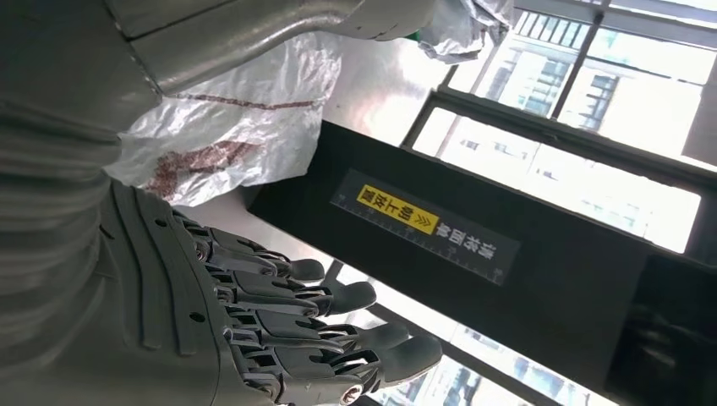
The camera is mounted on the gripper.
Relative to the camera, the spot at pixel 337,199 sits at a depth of 16.4 inches.
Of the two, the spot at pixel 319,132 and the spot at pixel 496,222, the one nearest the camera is the spot at pixel 496,222.
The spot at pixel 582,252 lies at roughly 13.5 inches from the camera.
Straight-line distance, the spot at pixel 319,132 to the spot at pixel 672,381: 16.1 inches.
